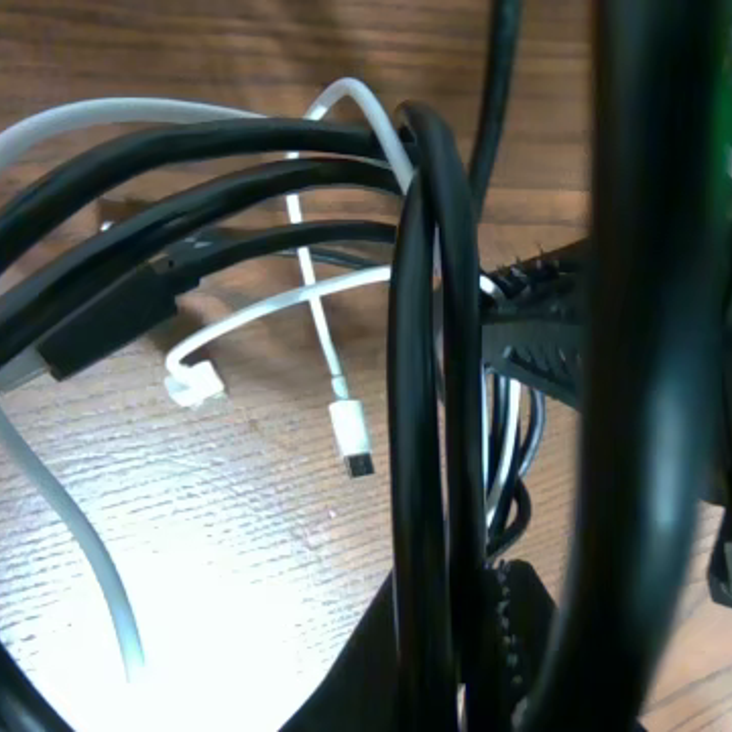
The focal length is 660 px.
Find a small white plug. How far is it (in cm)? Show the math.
Position in the image: (198, 385)
Opposite edges: (171, 397), (217, 374)
Apparent size = sqrt((217 - 171)**2 + (397 - 374)**2) = 51 px
Physical size ~ 1.5 cm
Depth = focal length * physical size / apparent size = 660 * 1.5 / 51 = 19.4 cm
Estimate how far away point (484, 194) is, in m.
0.251
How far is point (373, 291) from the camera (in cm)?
23.5
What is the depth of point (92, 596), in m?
0.203
